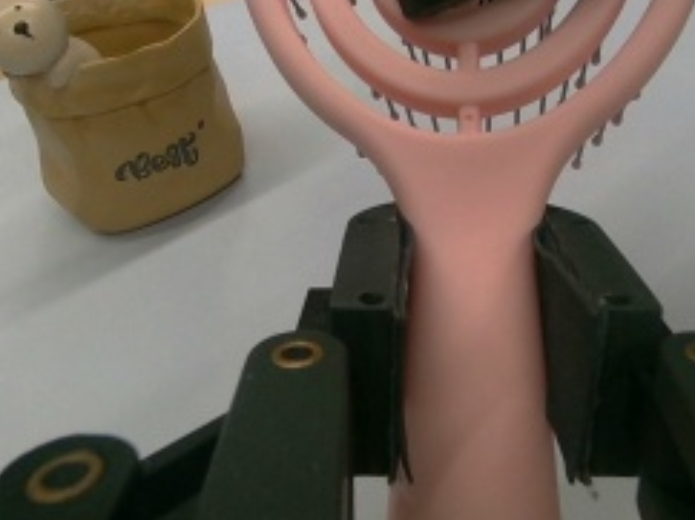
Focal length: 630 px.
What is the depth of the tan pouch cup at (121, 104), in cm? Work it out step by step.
Real size ≈ 7.0 cm
Edges: (36, 133), (216, 73)
Size in pixels = √((216 - 36)² + (133 - 73)²) = 190 px
Distance = focal length · real size / size in pixels = 630 · 7.0 / 190 = 23.2 cm
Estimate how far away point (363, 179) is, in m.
0.283
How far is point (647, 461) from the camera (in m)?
0.074
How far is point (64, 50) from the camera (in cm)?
21.0
